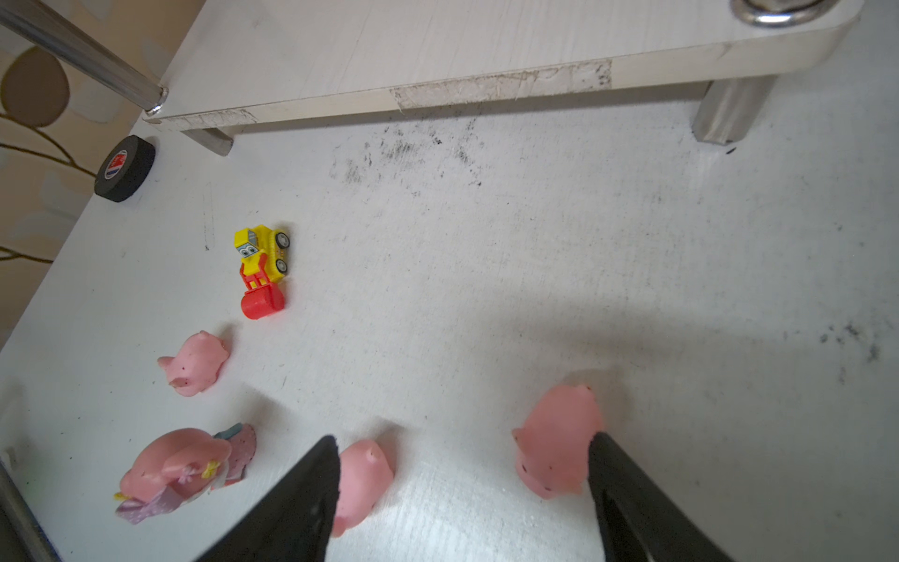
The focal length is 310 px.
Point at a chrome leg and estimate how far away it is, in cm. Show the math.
Pixel: (735, 98)
Endpoints: (706, 92), (755, 116)
Size in pixels = sqrt((755 - 706)^2 + (116 - 92)^2) = 55 px
Physical size ≈ 2.7 cm
Depth = focal length * physical size / size in pixels = 310 * 2.7 / 55 = 15.2 cm
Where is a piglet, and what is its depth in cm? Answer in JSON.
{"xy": [192, 369], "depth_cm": 23.8}
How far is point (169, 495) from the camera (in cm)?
17.8
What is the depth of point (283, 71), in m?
0.25
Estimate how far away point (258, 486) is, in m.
0.21
